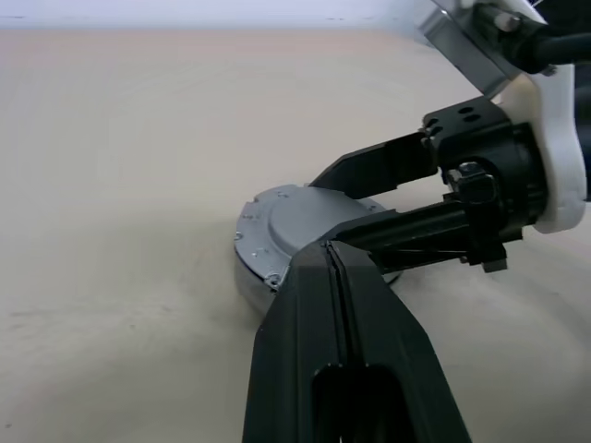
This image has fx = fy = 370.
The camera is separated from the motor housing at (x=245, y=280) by 0.178 m.
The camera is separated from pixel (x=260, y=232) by 0.184 m.
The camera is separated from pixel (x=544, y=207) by 0.136 m.
